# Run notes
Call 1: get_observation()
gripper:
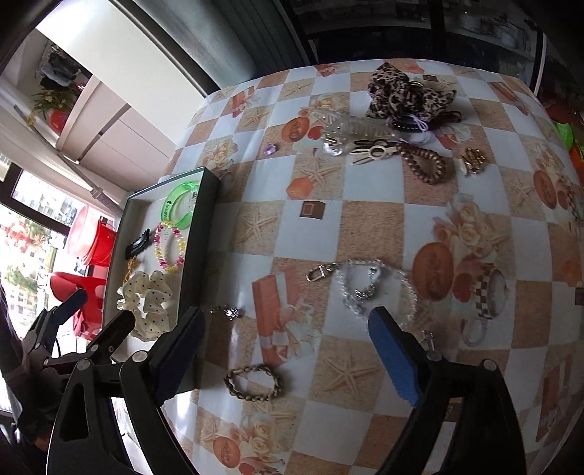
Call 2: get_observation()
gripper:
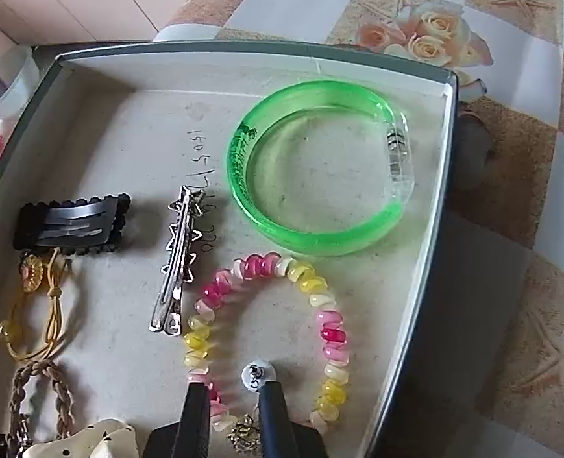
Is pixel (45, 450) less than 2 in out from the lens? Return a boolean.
False
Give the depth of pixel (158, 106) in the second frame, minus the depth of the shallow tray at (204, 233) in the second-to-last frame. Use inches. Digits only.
-2.8
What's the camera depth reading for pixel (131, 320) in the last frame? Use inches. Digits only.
6.1
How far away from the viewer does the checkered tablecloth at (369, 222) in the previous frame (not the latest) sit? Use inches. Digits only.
7.9
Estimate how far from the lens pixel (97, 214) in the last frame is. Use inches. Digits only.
6.6
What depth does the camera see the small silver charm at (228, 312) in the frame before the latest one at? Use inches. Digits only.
8.9
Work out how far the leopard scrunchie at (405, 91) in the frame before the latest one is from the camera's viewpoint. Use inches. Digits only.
6.9
